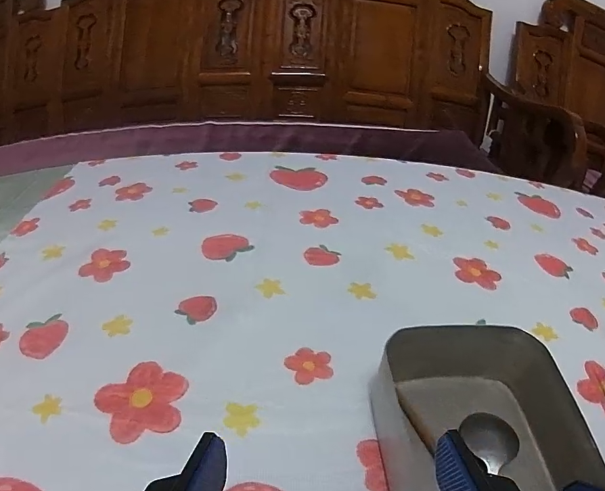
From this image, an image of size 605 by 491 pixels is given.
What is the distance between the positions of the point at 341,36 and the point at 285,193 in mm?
876

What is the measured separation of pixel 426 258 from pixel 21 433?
0.41 metres

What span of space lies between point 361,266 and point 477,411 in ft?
0.61

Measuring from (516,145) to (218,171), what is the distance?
793mm

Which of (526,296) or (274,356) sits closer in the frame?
(274,356)

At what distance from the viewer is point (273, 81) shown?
1.21 m

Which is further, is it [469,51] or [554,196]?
[469,51]

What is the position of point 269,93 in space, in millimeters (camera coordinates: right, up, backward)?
(-104, 472, -1222)

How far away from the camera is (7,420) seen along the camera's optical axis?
0.764 feet

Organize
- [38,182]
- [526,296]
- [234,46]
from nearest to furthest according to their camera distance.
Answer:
[526,296] < [38,182] < [234,46]

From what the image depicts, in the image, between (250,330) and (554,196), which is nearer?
(250,330)

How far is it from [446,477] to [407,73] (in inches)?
51.12

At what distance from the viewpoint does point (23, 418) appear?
236 mm

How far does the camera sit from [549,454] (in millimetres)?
222

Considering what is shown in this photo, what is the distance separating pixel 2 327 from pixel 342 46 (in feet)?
3.86

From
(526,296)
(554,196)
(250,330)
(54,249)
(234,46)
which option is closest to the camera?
(250,330)

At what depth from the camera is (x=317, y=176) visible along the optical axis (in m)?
0.59

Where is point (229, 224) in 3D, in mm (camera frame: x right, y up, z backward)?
(-82, 25, -466)

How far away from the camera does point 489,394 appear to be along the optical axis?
0.903 feet

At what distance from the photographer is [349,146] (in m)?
1.04

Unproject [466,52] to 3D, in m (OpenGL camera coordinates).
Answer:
(0.505, 0.655, -1.180)

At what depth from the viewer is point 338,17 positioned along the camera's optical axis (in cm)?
115.5

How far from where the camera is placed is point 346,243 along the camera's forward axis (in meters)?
0.44
